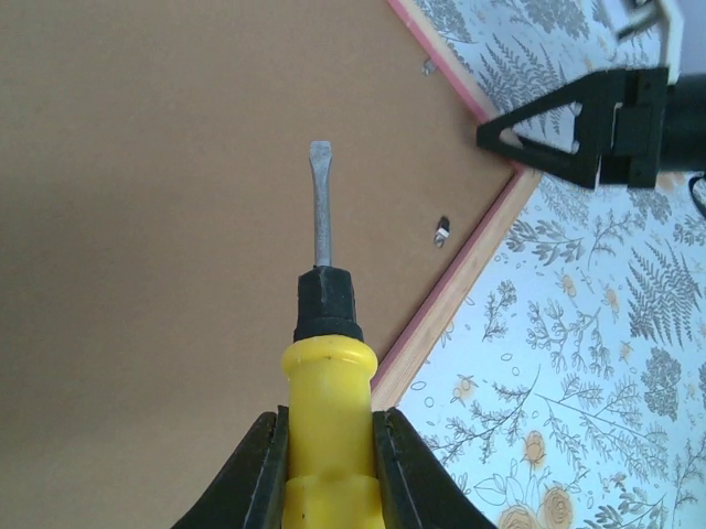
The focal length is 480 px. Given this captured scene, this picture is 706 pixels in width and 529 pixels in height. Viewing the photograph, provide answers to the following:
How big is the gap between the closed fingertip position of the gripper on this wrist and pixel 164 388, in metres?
0.125

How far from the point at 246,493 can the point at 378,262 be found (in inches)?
8.43

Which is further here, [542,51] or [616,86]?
[542,51]

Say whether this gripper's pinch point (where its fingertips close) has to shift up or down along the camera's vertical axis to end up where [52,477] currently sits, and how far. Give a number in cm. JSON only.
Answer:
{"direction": "down", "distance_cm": 4.3}

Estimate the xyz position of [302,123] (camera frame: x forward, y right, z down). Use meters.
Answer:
(0.267, -0.029, -0.079)

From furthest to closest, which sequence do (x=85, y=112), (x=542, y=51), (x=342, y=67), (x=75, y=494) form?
(x=542, y=51)
(x=342, y=67)
(x=85, y=112)
(x=75, y=494)

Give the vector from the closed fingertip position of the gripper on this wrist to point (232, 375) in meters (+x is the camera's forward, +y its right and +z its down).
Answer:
(0.117, -0.050, 0.016)

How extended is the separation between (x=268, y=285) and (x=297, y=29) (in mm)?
159

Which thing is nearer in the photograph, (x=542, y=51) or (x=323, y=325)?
(x=323, y=325)

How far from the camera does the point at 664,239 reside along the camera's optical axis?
0.494 metres

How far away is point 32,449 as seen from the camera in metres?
0.163

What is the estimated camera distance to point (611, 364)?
0.382 metres

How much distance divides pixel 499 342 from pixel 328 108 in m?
0.184

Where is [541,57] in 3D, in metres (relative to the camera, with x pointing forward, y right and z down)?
(0.461, 0.177, -0.196)

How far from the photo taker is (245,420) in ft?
0.689

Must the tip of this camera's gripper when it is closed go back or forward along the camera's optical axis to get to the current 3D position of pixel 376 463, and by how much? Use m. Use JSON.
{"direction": "back", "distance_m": 0.019}

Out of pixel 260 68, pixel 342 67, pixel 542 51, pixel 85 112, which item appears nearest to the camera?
pixel 85 112

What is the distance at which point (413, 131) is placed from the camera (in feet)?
1.030

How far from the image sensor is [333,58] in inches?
11.48

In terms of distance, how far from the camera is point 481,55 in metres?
0.404

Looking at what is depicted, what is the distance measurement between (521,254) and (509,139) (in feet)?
0.272

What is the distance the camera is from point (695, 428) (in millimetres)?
424

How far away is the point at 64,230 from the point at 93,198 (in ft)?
0.061

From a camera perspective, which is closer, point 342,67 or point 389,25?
point 342,67

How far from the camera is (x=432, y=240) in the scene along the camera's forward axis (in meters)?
0.300

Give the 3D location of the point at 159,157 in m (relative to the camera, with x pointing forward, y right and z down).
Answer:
(0.220, -0.092, -0.051)

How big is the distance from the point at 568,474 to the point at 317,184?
289 mm
